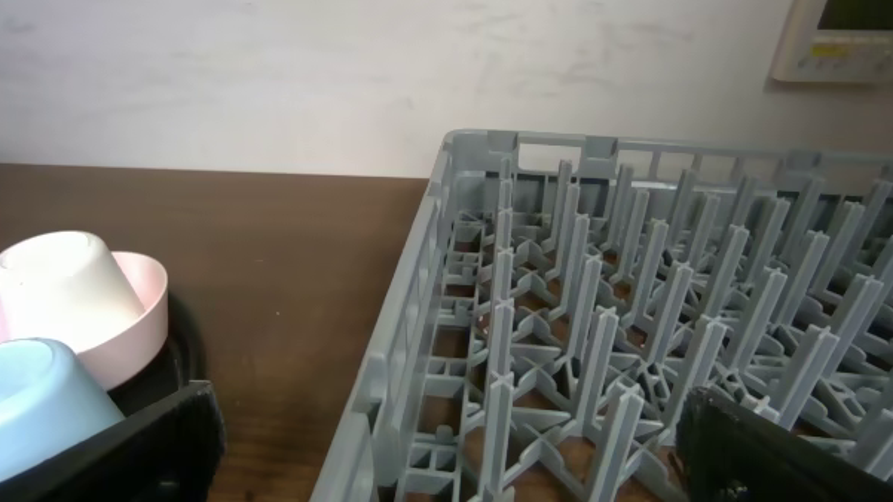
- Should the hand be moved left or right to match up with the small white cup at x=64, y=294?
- For the small white cup at x=64, y=294, it's left.
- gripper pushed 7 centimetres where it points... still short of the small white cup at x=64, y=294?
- yes
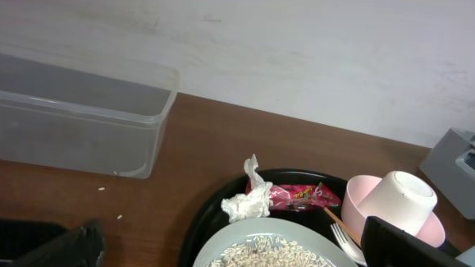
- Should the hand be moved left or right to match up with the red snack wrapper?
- For the red snack wrapper, it's right.
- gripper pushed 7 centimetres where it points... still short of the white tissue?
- yes
